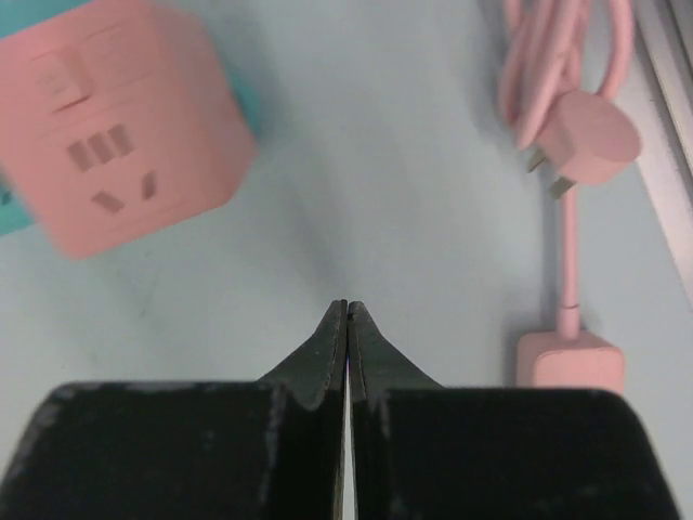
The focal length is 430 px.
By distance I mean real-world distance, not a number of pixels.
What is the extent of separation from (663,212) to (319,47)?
19.2 centimetres

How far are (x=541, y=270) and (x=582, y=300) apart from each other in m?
0.03

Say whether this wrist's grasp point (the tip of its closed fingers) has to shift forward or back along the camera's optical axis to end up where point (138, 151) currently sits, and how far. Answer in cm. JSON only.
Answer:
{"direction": "back", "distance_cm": 3.0}

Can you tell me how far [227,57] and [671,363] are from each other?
0.28 meters

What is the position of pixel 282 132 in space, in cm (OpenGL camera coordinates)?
(-3.4, 6.3, -20.5)

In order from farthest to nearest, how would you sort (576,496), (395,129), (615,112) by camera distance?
(395,129) > (615,112) > (576,496)

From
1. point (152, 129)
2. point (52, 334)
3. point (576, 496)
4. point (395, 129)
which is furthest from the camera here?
point (52, 334)

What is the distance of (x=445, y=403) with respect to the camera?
34mm

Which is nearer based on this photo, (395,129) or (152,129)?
(152,129)

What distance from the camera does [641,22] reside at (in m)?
0.20

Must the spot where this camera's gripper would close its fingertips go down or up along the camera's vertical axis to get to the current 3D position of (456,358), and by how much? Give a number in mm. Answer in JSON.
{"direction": "down", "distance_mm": 35}

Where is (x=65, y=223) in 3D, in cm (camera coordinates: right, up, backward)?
(-8.3, 1.1, -12.2)

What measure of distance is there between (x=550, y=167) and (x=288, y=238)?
135mm

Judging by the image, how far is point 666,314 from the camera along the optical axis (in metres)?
0.22

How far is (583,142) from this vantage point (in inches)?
6.40

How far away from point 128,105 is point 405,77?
129 mm

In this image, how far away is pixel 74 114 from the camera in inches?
4.54

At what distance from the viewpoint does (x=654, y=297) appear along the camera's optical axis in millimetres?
222

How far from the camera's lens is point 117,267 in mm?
219

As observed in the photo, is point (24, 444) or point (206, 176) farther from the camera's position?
point (206, 176)

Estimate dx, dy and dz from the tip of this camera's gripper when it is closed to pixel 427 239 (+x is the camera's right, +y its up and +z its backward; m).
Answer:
(0.040, 0.029, -0.066)

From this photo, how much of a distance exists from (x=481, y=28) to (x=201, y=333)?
205 millimetres

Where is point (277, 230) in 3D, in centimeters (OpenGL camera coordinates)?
(-3.7, 1.7, -21.5)

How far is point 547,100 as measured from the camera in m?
0.17

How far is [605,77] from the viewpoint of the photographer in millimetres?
173

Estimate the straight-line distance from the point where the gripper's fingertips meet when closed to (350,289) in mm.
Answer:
72

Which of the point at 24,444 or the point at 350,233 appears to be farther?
the point at 350,233
